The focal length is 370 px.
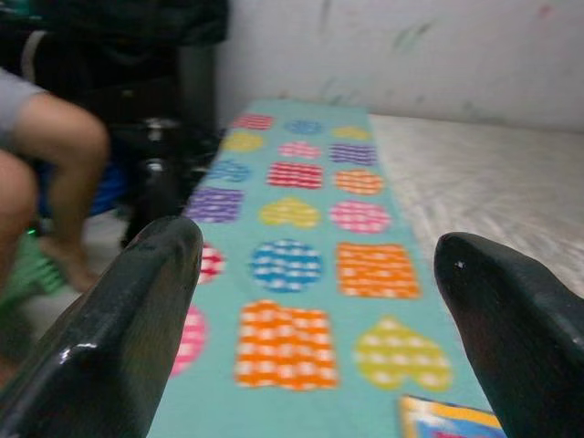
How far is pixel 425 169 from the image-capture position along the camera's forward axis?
38.39 inches

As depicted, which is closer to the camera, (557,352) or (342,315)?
(557,352)

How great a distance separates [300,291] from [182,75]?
29.02 inches

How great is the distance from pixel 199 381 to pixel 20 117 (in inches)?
27.09

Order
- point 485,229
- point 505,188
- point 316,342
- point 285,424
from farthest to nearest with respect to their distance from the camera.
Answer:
point 505,188, point 485,229, point 316,342, point 285,424

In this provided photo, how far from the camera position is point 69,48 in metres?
0.968

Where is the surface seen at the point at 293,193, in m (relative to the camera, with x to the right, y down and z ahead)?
(-0.005, -0.054, 0.809)

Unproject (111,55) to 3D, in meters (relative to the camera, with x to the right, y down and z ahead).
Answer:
(-0.476, -0.424, 0.957)

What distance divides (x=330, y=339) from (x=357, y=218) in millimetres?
313

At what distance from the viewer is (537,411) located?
0.064m

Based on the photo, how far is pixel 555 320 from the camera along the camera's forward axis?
6.0 centimetres

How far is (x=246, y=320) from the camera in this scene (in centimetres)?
50.5

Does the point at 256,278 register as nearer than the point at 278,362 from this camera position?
No

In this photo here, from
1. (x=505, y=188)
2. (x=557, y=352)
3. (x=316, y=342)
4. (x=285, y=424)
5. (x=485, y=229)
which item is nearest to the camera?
(x=557, y=352)

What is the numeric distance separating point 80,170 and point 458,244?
908mm

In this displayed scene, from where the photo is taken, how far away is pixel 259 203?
761mm

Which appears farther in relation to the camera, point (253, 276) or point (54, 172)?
point (54, 172)

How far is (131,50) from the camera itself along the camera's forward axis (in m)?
0.945

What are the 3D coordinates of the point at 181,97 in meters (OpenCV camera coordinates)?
(-0.319, -0.338, 1.031)

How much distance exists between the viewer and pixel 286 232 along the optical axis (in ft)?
2.257

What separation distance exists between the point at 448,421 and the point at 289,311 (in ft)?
0.760

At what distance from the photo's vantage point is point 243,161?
91.9 cm

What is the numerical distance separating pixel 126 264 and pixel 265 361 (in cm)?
41.7
